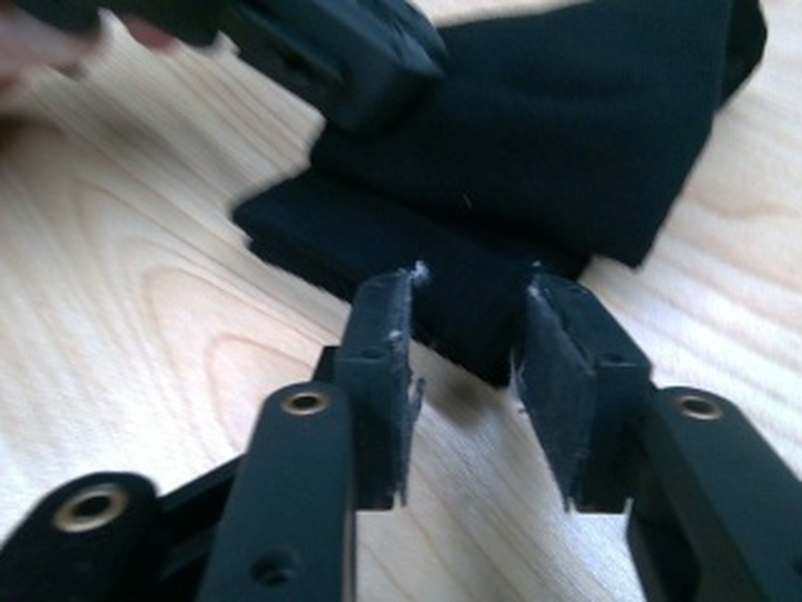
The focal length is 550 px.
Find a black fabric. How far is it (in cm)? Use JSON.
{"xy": [520, 181], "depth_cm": 10.8}
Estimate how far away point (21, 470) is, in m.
0.114
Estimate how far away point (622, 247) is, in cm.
10.5
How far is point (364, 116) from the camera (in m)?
0.112
